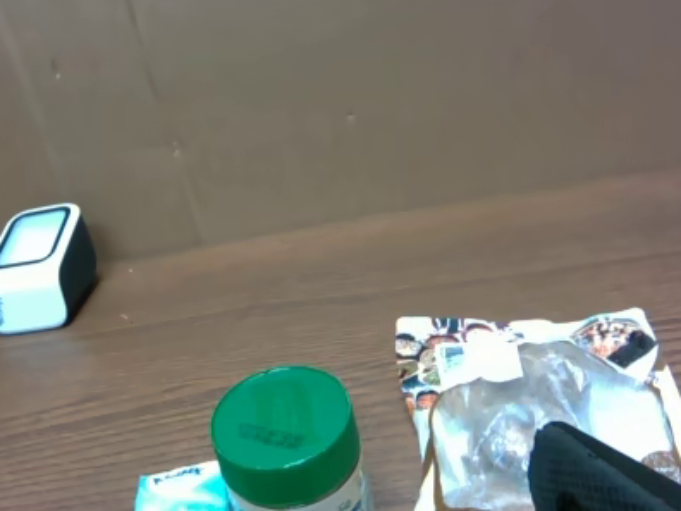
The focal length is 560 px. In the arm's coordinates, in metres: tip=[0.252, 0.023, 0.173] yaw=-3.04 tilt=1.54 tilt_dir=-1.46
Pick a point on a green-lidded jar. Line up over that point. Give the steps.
Green-lidded jar: at (288, 443)
Going straight down, the gripper lands: below the picture
Gap right in the picture ≈ -0.015 m
Gap up in the picture ≈ 0.103 m
Picture right, in the arm's axes = (cos(yaw), sin(yaw)) = (cos(-3.04), sin(-3.04)) = (-0.995, -0.101)
Picture up, in the arm's axes = (-sin(yaw), cos(yaw)) = (0.101, -0.995)
Move = gap right × picture right + gap up × picture up = -0.015 × (-0.995, -0.101) + 0.103 × (0.101, -0.995) = (0.025, -0.101) m
Goal = tip + move = (0.252, 0.023) + (0.025, -0.101) = (0.277, -0.078) m
Length of the move = √(0.025² + (-0.101)²) = 0.104 m
Lined up to begin with (within 0.02 m)? 0.104 ≥ 0.02, so no
